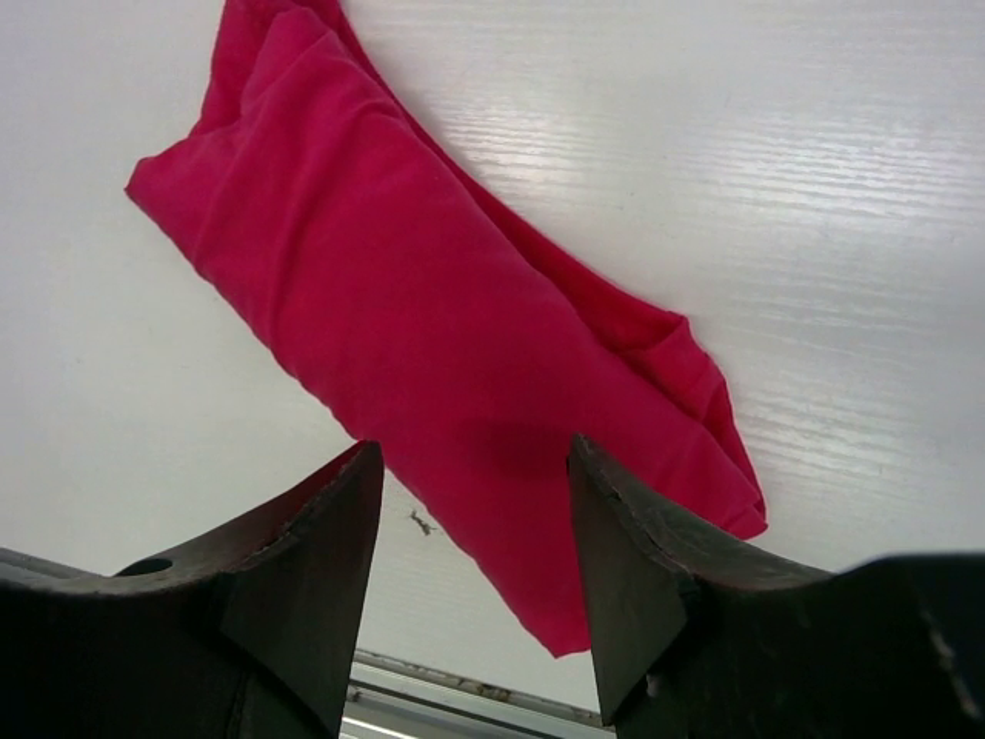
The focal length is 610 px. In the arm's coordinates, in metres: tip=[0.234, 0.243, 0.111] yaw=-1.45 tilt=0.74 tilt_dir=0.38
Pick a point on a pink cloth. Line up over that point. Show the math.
Pink cloth: pixel (459, 345)
Spot straight below the gripper: (511, 412)
Offset right in the image ≈ -0.018 m
Offset up in the image ≈ 0.020 m
Image right, in the arm's axes = (cos(yaw), sin(yaw)) = (cos(-1.45), sin(-1.45)) = (0.121, -0.993)
Image up, in the arm's axes = (-sin(yaw), cos(yaw)) = (0.993, 0.121)
Move = offset right * image right + offset up * image up = -0.018 * (0.121, -0.993) + 0.020 * (0.993, 0.121) = (0.018, 0.020) m
New position = tip + move = (0.234, 0.243) + (0.018, 0.020) = (0.252, 0.263) m
Distance to move = sqrt(0.018^2 + 0.020^2) = 0.027 m
Lined up before the move (within 0.02 m)? 0.027 >= 0.02, so no
